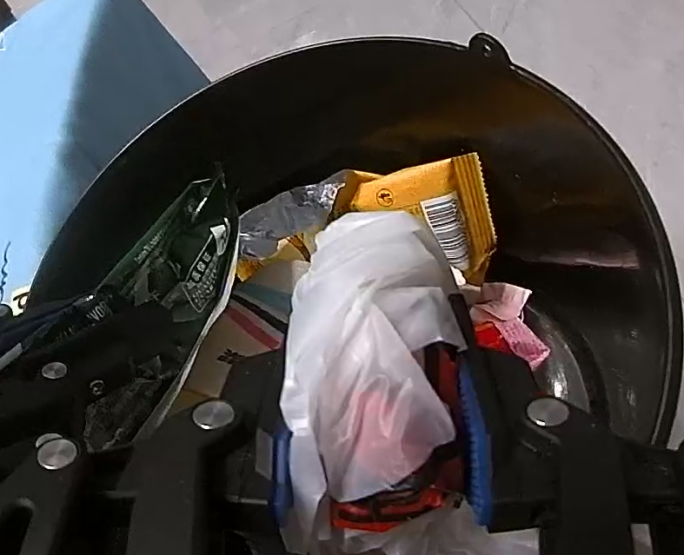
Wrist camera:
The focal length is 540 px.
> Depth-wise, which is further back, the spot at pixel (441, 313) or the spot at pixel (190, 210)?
spot at pixel (190, 210)
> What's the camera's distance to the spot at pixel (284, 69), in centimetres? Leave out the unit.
20.5
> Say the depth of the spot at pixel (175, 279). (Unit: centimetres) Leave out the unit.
17.5
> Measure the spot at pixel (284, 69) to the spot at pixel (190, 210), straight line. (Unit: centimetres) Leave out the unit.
7.0
